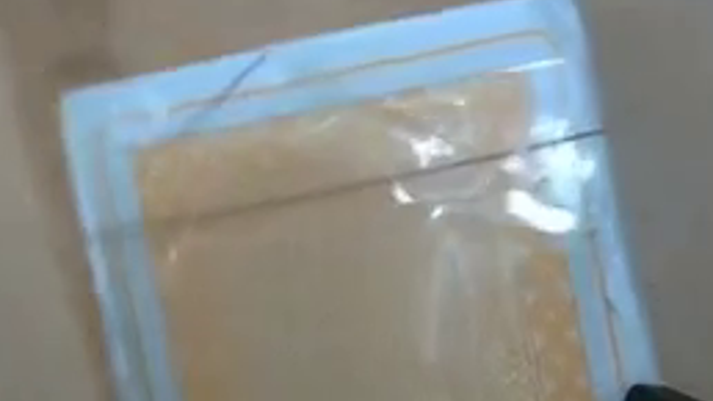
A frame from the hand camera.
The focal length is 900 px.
- Camera-to-point at (440, 70) range?
(a) 6 centimetres (b) 26 centimetres (c) 12 centimetres (d) 3 centimetres
- (c)
- Camera-to-point at (509, 1) range?
(a) 26 centimetres (b) 38 centimetres (c) 12 centimetres (d) 18 centimetres
- (c)
- Camera-to-point at (346, 352) range?
(a) 12 centimetres (b) 47 centimetres (c) 6 centimetres (d) 23 centimetres
- (a)
- Camera-to-point at (128, 302) range?
(a) 22 centimetres (b) 12 centimetres
- (b)
